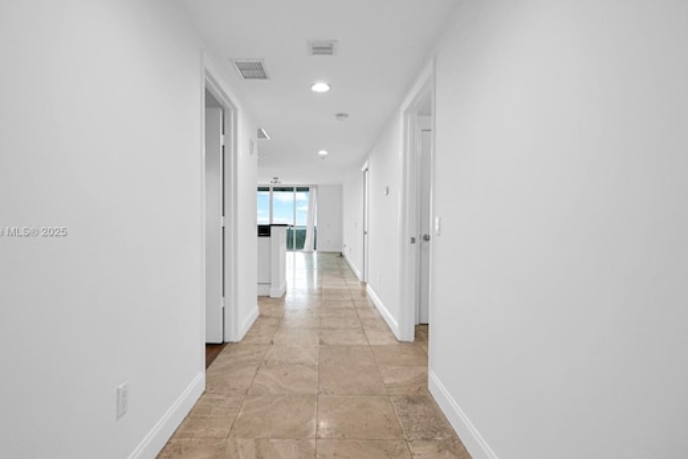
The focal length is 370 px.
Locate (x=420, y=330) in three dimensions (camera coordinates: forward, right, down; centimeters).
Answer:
(397, 80, 107)

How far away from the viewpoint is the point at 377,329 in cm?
401

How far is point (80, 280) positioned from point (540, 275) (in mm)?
1564

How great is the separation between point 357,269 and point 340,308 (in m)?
3.07

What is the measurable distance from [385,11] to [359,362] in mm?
2496

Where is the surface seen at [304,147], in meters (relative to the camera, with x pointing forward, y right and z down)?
(5.95, -0.66, -1.30)

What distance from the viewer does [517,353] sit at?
1.47 metres

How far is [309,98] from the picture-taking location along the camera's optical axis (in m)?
3.52

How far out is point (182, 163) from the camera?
2049 millimetres

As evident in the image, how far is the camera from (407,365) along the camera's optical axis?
3025mm

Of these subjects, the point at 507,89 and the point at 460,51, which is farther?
the point at 460,51

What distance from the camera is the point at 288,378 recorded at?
2693 millimetres

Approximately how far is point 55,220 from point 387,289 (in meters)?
3.56

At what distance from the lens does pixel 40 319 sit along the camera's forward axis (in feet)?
3.38

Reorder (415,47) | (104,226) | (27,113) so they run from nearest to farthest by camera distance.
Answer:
(27,113) < (104,226) < (415,47)

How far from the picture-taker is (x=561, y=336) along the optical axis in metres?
1.21

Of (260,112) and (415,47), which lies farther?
(260,112)

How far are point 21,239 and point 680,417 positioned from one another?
1.71 metres

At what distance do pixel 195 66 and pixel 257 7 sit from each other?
0.54 metres

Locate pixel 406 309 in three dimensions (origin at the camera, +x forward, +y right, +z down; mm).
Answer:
(3615, 586, 775)

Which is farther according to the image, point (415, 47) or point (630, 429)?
point (415, 47)

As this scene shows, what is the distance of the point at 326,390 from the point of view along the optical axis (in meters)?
2.52

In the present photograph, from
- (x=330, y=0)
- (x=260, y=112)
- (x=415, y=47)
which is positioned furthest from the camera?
(x=260, y=112)
